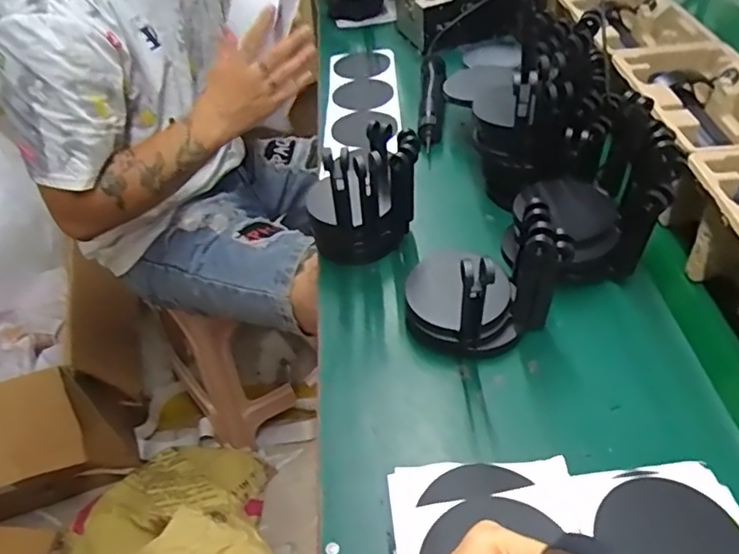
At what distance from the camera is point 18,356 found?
106.8 cm

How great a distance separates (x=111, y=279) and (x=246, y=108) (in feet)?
2.813

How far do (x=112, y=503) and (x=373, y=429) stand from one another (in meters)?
0.904

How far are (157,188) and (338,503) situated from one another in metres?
0.490

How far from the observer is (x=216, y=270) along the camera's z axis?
2.736ft

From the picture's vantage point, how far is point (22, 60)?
0.642 m

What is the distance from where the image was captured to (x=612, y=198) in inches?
23.14

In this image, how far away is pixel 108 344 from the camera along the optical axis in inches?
57.63

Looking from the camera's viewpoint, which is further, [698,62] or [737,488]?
[698,62]

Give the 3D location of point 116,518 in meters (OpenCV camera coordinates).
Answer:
(-0.516, 0.493, 1.095)

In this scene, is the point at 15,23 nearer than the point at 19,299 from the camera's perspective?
Yes

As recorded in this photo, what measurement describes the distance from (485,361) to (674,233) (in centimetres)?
31.1

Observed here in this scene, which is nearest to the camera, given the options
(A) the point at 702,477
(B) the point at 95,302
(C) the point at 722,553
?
(C) the point at 722,553

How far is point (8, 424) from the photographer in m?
0.972

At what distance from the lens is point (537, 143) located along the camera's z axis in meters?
0.623

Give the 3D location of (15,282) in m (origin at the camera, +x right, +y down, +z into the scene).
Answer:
(-0.724, 0.013, 1.116)

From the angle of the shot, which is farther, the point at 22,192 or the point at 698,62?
the point at 22,192

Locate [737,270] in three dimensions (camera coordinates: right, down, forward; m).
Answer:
(0.353, -0.006, 0.541)

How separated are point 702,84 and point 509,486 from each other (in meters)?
0.569

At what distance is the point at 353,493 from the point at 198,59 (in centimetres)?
71.0

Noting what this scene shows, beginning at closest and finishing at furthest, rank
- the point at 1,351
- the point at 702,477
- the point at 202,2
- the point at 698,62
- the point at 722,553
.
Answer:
the point at 722,553, the point at 702,477, the point at 698,62, the point at 202,2, the point at 1,351

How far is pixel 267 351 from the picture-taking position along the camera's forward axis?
146.6 cm

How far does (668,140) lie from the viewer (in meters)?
0.494
